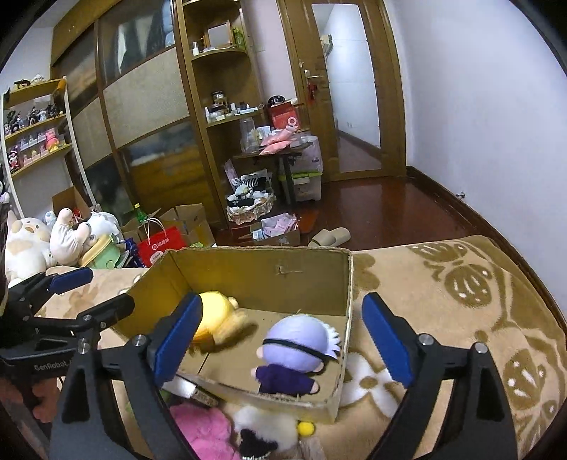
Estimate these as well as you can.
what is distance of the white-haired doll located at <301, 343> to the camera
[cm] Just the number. 18.8
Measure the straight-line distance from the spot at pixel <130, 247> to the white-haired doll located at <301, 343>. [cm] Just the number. 106.4
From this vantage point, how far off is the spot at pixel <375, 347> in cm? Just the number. 21.0
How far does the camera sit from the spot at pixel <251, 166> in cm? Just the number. 143.8
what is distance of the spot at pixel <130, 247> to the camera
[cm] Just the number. 90.8
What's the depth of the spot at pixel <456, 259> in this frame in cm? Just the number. 27.9
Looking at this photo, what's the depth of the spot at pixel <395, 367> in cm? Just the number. 6.5
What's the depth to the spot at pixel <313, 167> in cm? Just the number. 138.9
